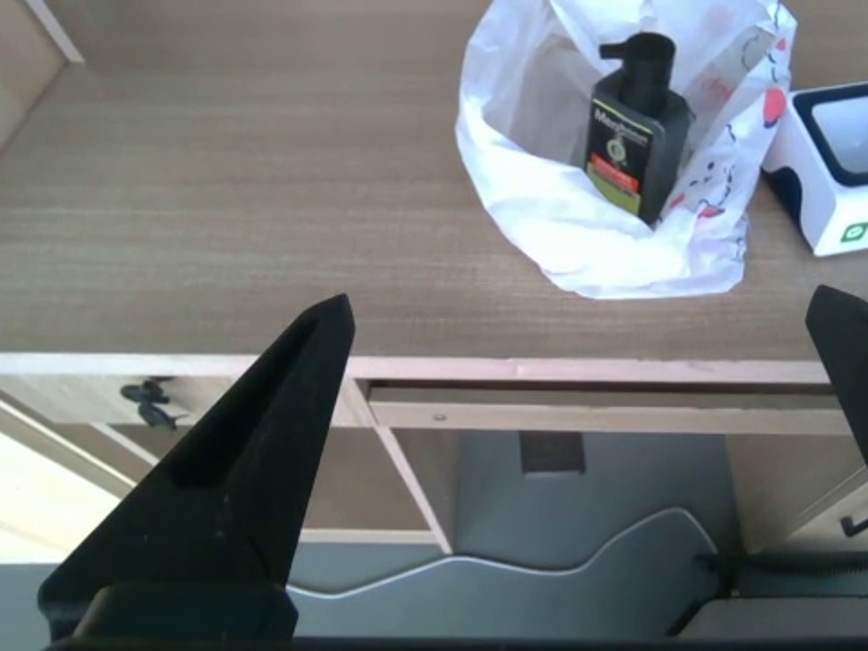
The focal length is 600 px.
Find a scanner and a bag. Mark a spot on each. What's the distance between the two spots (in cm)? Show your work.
Scanner: at (863, 163), depth ≈ 40.0 cm
Bag: at (577, 199), depth ≈ 36.0 cm
Gap in the image plane ≈ 20.1 cm
Depth gap = 40.0 - 36.0 = 4.0 cm
Total distance = √(gap in the image plane² + depth gap²) = √(20.1² + 4.0²) = 20.5 cm
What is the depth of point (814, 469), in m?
0.75
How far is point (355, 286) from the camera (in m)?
0.41
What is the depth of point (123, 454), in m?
0.64
